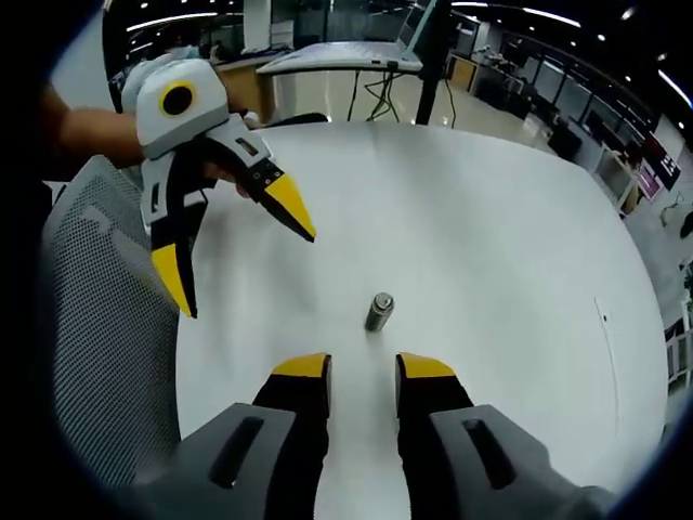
Is the point at (384,436) less than 30 cm away from where the picture was taken? Answer: Yes.
Is the table located at (498,216) in excess of 40 cm from the lens? Answer: No.
At what distance from the camera does the point at (508,98) appear? Answer in cm. Answer: 313.1 cm.
Camera distance of the point at (201,258)? Answer in cm. Answer: 22.2 cm.
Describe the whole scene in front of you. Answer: Your open gripper, with yellow-tipped jaws, faces a white tabletop that has a small metallic cylinder on it. On the left, a person holds another gripper with yellow and black jaws, near a grey mesh chair. Behind the table is an office-like room with desks, a laptop and bright ceiling lights.
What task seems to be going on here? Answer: Picking up a small metal cylinder
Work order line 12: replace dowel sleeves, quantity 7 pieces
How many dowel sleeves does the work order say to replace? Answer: 7 pieces
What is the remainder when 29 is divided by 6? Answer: The remainder is 5, since 6 times 4 is 24.
